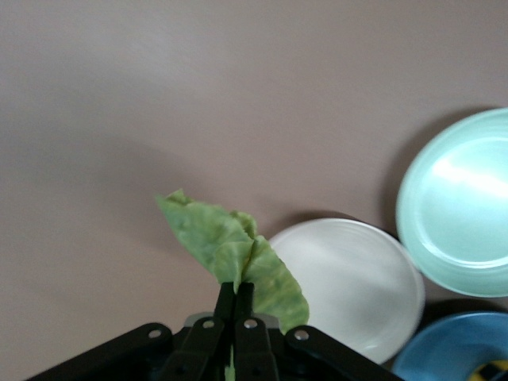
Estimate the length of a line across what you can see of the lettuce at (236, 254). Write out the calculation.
Actual size ≈ 3.2 cm
Opposite edges: (214, 276), (258, 234)
Apparent size = √((258 − 214)² + (276 − 234)²) = 61 px
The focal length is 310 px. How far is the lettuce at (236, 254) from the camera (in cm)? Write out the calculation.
Distance = focal length × actual size ÷ apparent size = 310 × 3.2 ÷ 61 = 16.3 cm
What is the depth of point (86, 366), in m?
0.096
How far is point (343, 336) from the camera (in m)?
0.374
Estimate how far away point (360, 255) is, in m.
0.353
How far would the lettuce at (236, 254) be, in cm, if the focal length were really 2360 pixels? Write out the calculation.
Distance = focal length × actual size ÷ apparent size = 2360 × 3.2 ÷ 61 = 123.8 cm
